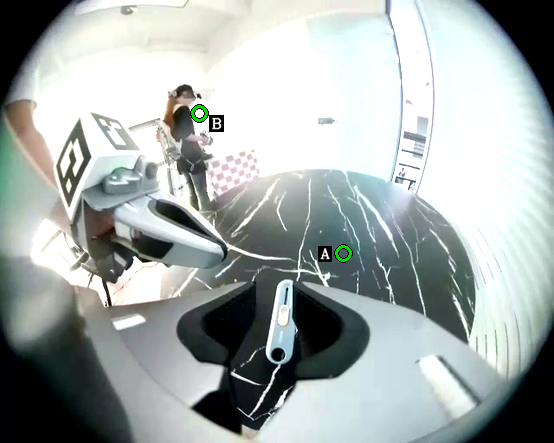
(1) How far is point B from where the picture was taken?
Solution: Depth: 199.3 centimeters.
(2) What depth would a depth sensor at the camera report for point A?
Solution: It's roughly 22.6 centimeters from the lens.
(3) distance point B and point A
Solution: Straight line: 335.1 centimeters.
